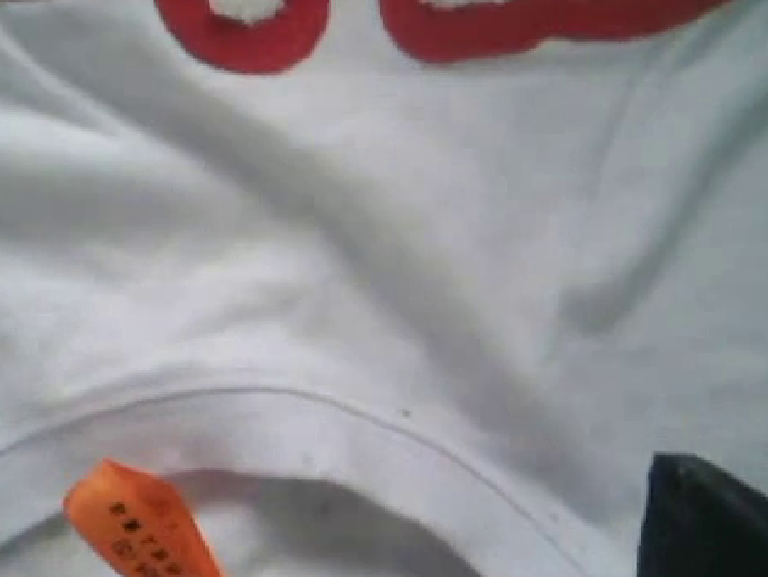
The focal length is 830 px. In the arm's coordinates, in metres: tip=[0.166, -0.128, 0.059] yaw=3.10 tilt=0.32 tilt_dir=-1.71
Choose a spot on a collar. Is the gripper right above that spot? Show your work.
Collar: pixel (283, 414)
Where the gripper would land: (310, 427)
Gap right in the image: about -0.005 m
Gap up in the image: about 0.002 m
Image right, in the arm's axes = (cos(yaw), sin(yaw)) = (cos(3.10), sin(3.10)) = (-0.999, 0.042)
Image up, in the arm's axes = (-sin(yaw), cos(yaw)) = (-0.042, -0.999)
Move = gap right * image right + gap up * image up = -0.005 * (-0.999, 0.042) + 0.002 * (-0.042, -0.999) = (0.005, -0.002) m
Goal = tip + move = (0.166, -0.128) + (0.005, -0.002) = (0.171, -0.130) m
Distance to move = sqrt(0.005^2 + (-0.002)^2) = 0.005 m
Lined up (within 0.02 m)? 0.005 < 0.02, so yes
